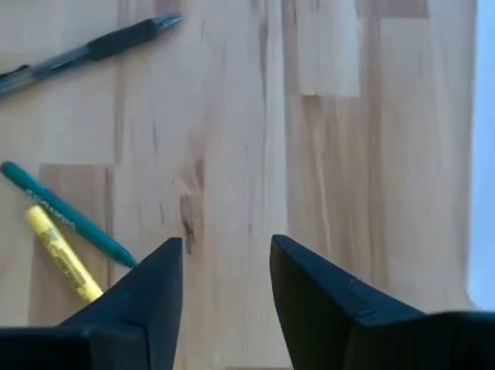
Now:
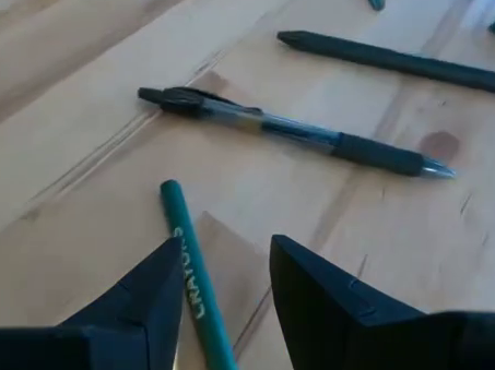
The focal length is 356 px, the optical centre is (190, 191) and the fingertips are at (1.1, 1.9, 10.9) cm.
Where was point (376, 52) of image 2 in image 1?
out of view
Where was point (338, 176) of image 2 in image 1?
[110, 74]
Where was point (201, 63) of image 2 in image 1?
out of view
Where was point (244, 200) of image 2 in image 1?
[59, 138]
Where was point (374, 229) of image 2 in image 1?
[151, 98]
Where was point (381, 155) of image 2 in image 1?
[124, 41]
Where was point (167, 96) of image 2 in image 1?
out of view
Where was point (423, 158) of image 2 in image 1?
[153, 21]
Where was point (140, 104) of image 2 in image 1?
out of view
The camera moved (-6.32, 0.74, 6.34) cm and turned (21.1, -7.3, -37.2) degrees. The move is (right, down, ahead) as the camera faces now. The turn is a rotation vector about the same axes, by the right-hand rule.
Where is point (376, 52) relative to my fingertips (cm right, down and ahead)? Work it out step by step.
Match in image 1: out of view, so can't triangulate
Depth: about 19.7 cm
Right of the camera: about 10.4 cm
Down from the camera: about -7.8 cm
From the fingertips = (right, down, depth) - fingertips = (10.4, -7.8, 19.7) - (1.1, 1.9, 10.9) = (9.3, -9.7, 8.8) cm
Between the fingers? no
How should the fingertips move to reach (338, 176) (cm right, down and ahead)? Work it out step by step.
Match in image 1: (110, 74)
Lens distortion: small
Corrected for the turn = (110, 74) rotated by (-21.1, 7.3, 37.2) degrees = (198, 193)
Shift in x = 198 - 338 = -140 px
Pixels from centre = 198 - 190 = 8 px
Depth = (focal length * move right - pixels from centre * move ahead) / shift = (356 * (-6.32) - 8 * 6.34) / (-140) = (-2249.92 - 50.72) / (-140) = -2300.64 / (-140) = 16.4 cm
Right of the camera = (x - centre x) * depth / focal length = (338 - 190) * 16.4 / 356 = 6.8 cm
Down from the camera = (y - centre y) * depth / focal length = (176 - 191) * 16.4 / 356 = -0.7 cm
From the fingertips = (right, down, depth) - fingertips = (6.8, -0.7, 16.4) - (1.1, 1.9, 10.9) = (5.7, -2.6, 5.5) cm
Between the fingers? no
